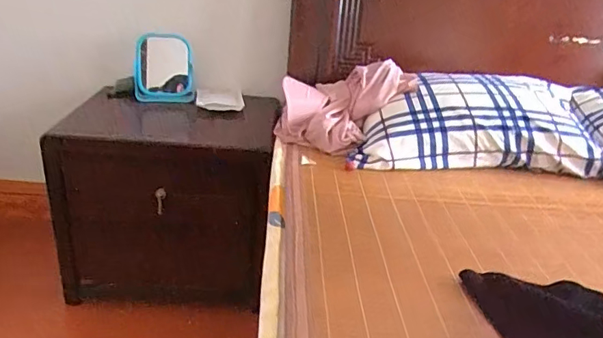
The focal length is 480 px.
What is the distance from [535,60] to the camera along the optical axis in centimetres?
155.0

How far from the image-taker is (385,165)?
103.1 centimetres

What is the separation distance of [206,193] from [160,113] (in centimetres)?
30.5

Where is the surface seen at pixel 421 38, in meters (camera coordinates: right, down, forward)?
(0.386, -0.420, 1.539)

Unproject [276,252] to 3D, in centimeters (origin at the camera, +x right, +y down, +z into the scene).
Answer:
(-3.9, 13.1, 75.6)

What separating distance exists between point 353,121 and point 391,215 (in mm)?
314

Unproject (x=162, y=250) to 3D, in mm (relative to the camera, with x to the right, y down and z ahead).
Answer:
(-350, 205, 1210)

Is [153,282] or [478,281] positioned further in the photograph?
[153,282]

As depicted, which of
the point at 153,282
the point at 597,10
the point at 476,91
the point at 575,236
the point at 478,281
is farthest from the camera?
the point at 597,10

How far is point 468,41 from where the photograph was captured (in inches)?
60.87

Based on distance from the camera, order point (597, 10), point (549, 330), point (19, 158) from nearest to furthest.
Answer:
point (549, 330)
point (597, 10)
point (19, 158)

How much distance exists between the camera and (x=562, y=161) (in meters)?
1.059

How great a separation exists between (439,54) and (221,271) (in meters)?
1.001

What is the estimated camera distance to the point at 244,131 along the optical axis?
4.000ft

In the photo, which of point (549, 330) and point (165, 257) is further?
point (165, 257)

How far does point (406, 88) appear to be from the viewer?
3.752 feet

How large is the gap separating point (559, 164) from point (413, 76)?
0.386 metres

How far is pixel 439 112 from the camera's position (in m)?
1.067

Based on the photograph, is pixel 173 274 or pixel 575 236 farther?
pixel 173 274

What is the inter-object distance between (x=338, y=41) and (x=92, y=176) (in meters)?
0.802

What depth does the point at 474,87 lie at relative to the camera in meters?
1.138

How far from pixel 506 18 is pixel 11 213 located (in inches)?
67.15

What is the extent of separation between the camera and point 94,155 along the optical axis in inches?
43.09
